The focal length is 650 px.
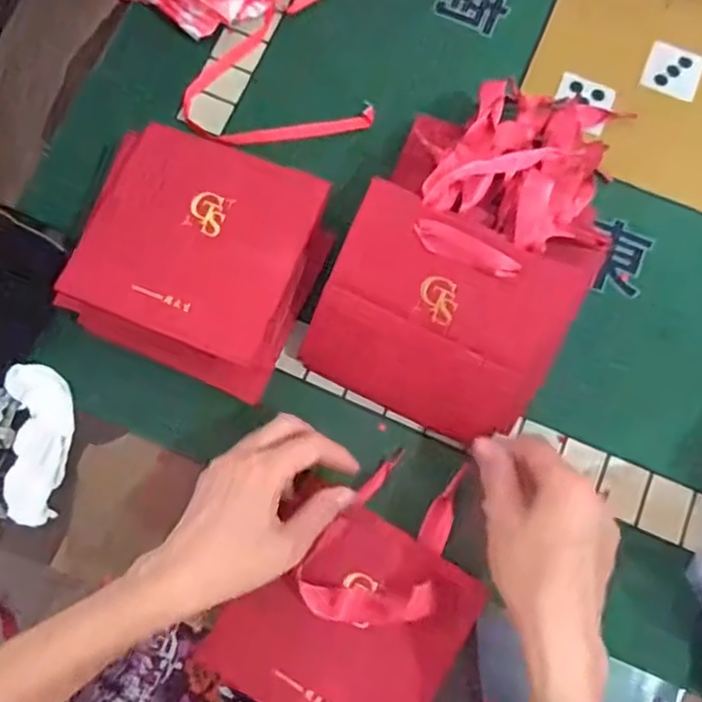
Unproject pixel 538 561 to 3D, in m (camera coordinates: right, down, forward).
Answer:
(0.098, 0.111, 0.356)

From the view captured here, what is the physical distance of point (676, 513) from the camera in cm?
46.2

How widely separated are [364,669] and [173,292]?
0.888 feet

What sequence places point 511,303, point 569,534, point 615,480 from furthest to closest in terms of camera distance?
point 615,480 → point 511,303 → point 569,534

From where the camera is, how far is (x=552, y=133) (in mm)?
494

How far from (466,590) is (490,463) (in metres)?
0.09

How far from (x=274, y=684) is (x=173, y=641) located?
0.09 meters

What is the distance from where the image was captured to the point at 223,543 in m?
0.37

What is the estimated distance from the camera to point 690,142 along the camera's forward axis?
53.3 centimetres

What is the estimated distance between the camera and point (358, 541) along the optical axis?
17.12 inches

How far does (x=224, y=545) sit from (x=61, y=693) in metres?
0.11

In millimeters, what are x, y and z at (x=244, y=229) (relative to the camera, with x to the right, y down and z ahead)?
(-72, -81, 427)

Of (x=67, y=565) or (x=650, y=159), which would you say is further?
(x=650, y=159)

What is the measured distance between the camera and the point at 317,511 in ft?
1.32

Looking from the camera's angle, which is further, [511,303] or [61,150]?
[61,150]

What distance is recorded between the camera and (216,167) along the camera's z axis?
440 mm

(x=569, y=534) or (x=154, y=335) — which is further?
(x=154, y=335)

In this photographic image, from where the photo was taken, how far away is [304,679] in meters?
0.42

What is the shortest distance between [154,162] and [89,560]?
27.8cm

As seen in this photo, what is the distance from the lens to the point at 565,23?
21.26 inches

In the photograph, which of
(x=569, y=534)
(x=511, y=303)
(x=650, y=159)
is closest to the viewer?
(x=569, y=534)

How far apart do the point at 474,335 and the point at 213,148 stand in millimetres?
221

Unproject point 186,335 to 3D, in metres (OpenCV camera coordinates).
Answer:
(-0.106, -0.011, 0.411)
